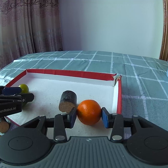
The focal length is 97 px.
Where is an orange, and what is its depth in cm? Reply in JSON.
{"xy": [89, 112], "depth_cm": 12.3}
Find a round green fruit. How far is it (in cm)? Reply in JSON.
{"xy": [24, 87], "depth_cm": 22.3}
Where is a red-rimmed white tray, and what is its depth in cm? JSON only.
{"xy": [69, 72], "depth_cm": 27.2}
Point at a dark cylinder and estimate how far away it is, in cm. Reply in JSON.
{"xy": [67, 101], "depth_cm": 17.2}
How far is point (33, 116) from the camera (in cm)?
18.0
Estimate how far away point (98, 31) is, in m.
0.960
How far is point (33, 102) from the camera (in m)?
0.213
